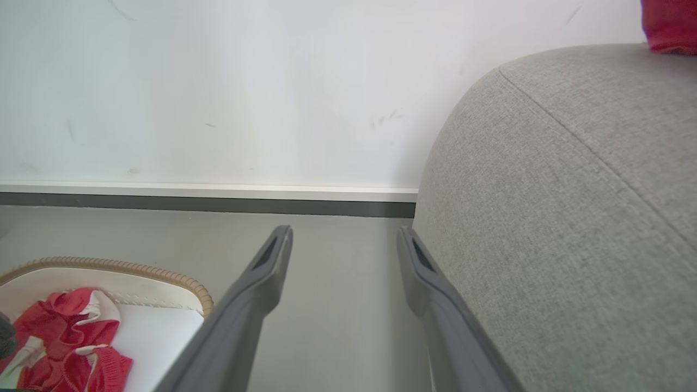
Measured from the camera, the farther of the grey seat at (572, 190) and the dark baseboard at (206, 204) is the dark baseboard.
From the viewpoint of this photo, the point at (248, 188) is fifty-two centimetres away.
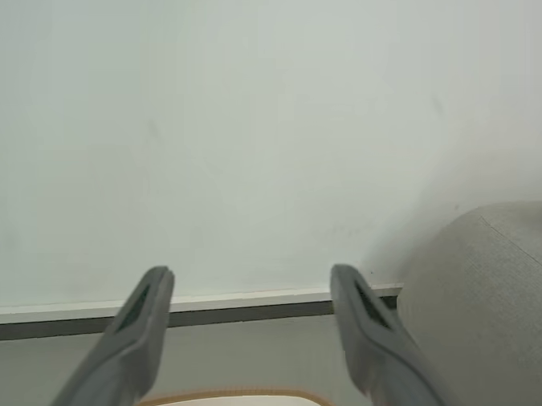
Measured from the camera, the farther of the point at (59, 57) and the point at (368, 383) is the point at (59, 57).
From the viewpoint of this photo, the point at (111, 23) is forty-six centimetres away.
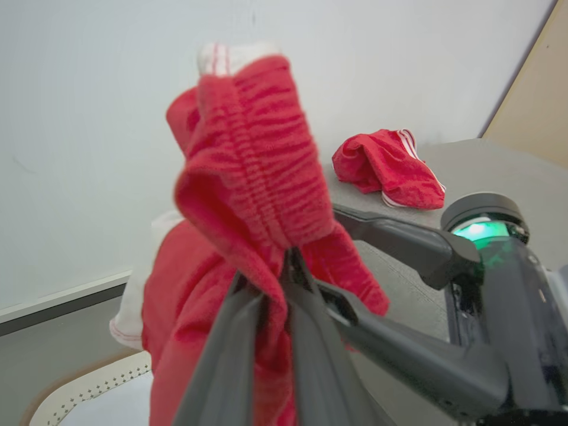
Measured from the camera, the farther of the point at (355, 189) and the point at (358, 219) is the point at (355, 189).
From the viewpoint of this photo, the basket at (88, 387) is thirty-nine centimetres away.
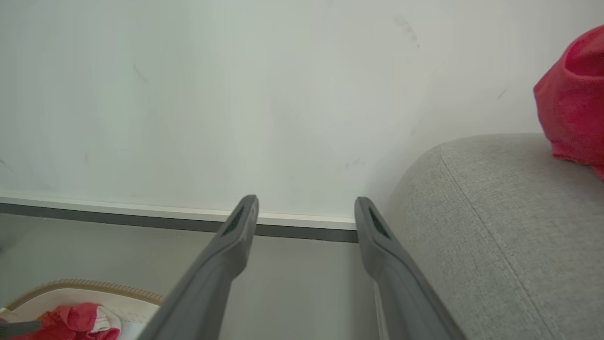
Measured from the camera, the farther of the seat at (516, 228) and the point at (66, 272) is the point at (66, 272).
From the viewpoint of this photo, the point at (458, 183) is twenty-two centimetres away.
